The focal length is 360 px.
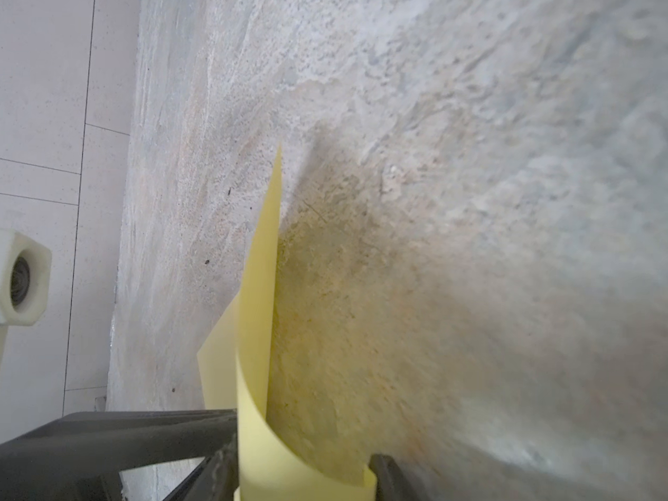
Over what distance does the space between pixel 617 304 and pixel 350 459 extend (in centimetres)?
7.9

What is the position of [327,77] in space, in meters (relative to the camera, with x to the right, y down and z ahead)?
(-0.003, -0.058, 0.132)

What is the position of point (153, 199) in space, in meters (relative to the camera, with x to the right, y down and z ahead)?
(-0.167, -0.043, 0.315)

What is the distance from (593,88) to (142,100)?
429 mm

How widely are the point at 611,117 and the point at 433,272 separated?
0.142ft

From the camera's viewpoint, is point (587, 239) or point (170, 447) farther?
point (170, 447)

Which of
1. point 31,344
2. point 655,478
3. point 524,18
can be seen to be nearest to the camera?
point 655,478

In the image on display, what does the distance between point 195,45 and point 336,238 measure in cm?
21.2

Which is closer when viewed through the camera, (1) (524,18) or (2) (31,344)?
(1) (524,18)

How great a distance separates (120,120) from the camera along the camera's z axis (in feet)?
1.59

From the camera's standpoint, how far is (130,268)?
0.38 m

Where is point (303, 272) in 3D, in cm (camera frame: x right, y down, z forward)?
(-1.2, 0.8, 13.3)

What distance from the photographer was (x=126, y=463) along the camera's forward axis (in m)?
0.11

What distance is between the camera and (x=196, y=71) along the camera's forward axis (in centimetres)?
24.5

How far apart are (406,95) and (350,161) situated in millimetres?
25

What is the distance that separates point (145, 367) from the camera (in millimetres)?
295

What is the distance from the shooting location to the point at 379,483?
84 mm

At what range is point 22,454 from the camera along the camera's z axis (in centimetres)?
9.3

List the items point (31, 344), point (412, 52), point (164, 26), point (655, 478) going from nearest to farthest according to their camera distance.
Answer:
1. point (655, 478)
2. point (412, 52)
3. point (164, 26)
4. point (31, 344)

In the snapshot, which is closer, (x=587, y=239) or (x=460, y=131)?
(x=587, y=239)

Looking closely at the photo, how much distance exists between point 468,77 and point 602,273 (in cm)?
5.1

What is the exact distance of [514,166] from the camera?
0.08 meters

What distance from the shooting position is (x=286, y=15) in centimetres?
15.9
